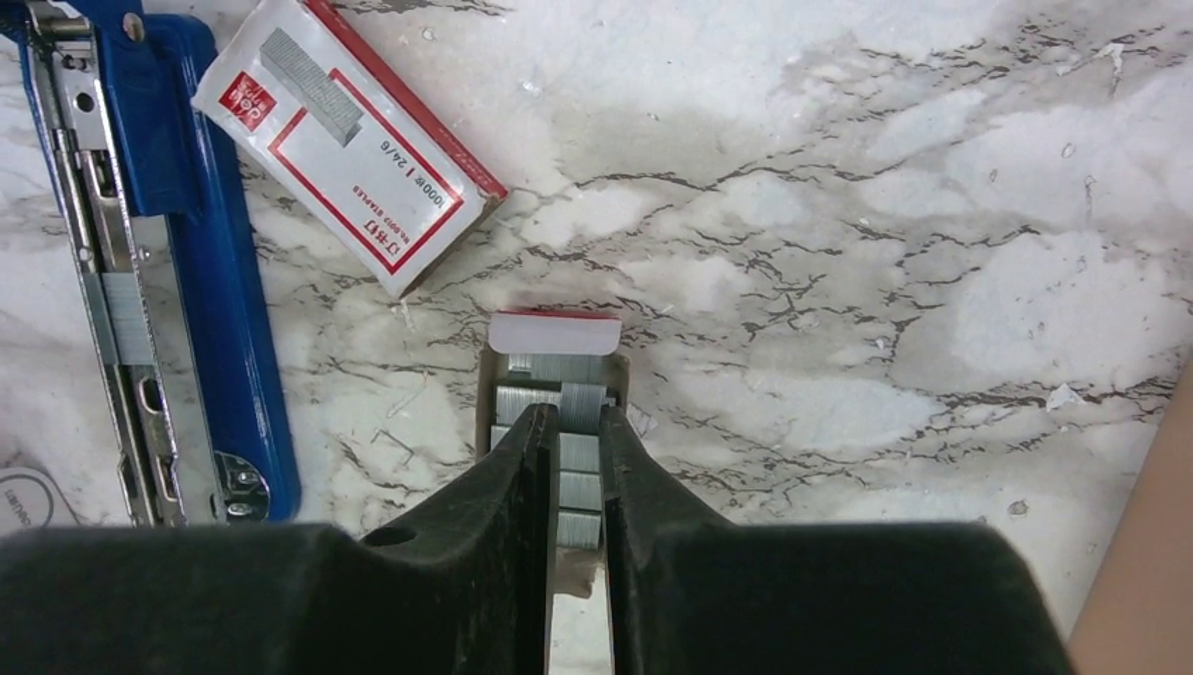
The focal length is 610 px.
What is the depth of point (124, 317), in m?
0.144
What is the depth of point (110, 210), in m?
0.139
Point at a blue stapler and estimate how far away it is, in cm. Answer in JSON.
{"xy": [113, 62], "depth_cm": 13.2}
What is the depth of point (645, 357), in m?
0.177
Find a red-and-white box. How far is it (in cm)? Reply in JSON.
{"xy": [304, 94], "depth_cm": 14.4}
